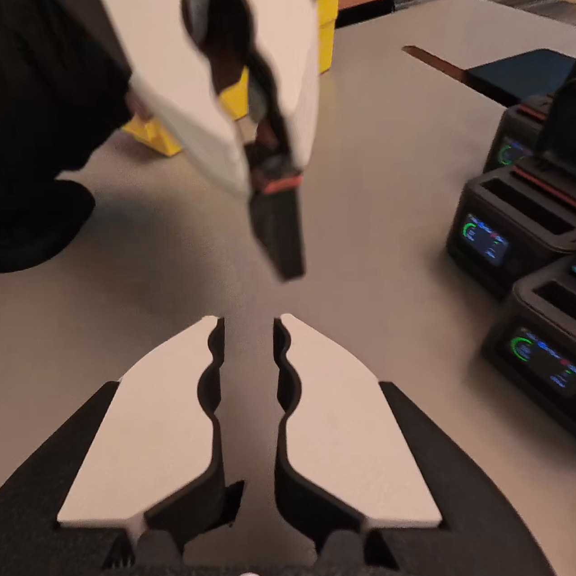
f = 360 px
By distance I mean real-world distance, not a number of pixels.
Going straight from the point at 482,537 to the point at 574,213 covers 20 cm.
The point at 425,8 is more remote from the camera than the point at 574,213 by 46 cm.
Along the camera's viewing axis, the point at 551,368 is 17 cm out.
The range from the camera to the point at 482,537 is 6 cm.
